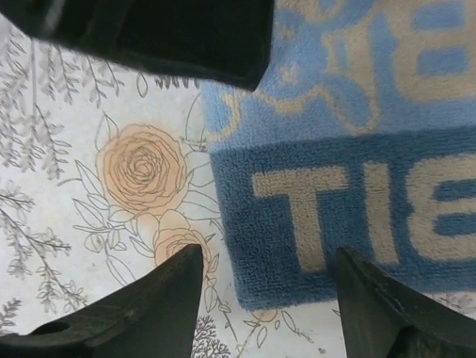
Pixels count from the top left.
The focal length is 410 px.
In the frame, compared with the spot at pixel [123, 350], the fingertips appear higher.
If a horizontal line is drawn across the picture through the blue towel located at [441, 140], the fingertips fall below it.
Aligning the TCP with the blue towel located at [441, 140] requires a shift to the right.
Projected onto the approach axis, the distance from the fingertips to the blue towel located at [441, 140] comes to 2.7 centimeters.
